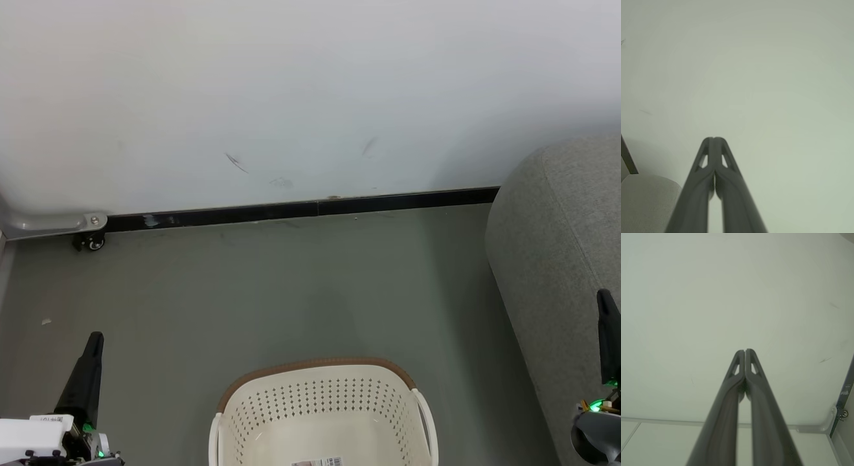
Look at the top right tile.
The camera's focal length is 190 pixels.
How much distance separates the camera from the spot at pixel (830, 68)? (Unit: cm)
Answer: 43.1cm.
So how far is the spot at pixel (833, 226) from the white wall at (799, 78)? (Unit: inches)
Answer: 23.9in.
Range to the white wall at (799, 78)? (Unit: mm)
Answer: 441mm.
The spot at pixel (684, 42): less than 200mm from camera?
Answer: Nope.
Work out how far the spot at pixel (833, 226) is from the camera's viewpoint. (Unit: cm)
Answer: 70.9cm.
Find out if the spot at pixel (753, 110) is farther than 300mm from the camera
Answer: Yep.
